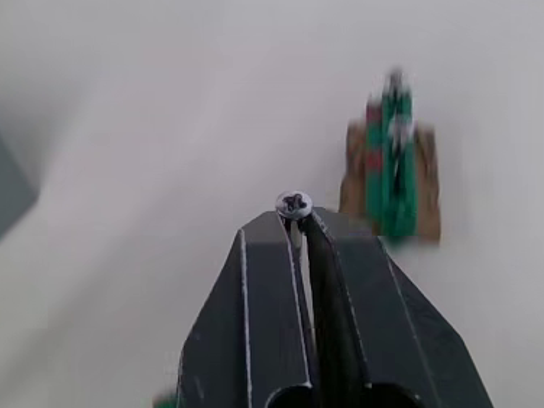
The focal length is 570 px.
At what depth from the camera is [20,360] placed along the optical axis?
0.14 m

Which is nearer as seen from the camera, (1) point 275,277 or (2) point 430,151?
(1) point 275,277

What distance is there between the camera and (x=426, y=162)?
0.530 feet

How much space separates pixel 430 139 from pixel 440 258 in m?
0.04

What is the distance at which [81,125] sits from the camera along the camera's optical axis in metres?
0.19

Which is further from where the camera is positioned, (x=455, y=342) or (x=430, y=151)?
(x=430, y=151)

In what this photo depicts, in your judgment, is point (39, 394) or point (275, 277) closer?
point (275, 277)

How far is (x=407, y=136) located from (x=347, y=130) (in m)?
0.02

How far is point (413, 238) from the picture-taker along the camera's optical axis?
15.6 cm

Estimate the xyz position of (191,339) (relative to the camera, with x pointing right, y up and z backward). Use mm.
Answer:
(-10, -16, -68)

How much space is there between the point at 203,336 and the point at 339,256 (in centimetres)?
2.1

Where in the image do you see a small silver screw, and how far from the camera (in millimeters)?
(291, 206), 100 millimeters

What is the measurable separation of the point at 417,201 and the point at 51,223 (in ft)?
0.34

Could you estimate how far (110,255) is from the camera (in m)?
0.16

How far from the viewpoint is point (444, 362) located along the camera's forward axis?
0.214ft

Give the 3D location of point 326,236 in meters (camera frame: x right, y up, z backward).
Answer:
(0.008, -0.005, -0.082)

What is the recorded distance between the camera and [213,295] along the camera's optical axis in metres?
0.07

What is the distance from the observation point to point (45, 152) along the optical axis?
18.2 cm
